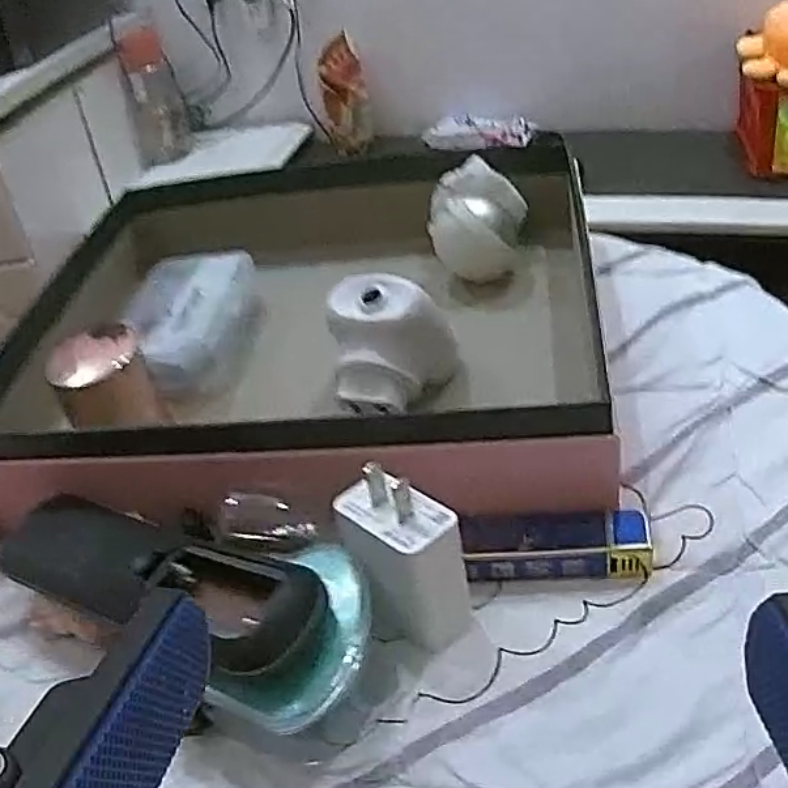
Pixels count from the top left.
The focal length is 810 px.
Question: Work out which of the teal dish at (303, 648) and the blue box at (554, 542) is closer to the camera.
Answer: the teal dish

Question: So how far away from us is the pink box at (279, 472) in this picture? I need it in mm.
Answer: 283 mm

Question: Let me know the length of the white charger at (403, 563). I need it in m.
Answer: 0.066 m

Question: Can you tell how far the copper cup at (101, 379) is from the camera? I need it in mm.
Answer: 314 mm

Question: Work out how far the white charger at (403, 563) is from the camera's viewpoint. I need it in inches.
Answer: 9.5 in

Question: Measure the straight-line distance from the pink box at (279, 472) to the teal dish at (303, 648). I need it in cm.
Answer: 7.9 cm

